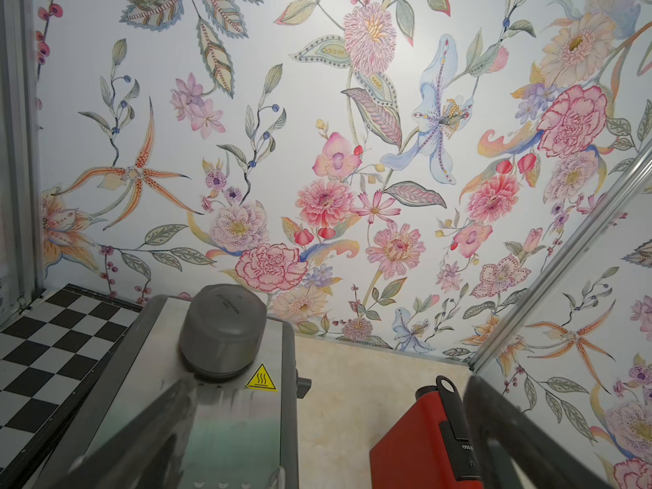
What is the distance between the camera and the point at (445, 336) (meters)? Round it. That's 0.86 m.
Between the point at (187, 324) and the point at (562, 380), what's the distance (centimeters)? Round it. 92 cm or so.
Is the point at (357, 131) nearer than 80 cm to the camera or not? yes
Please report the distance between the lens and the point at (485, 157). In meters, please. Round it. It's about 0.59 m away.
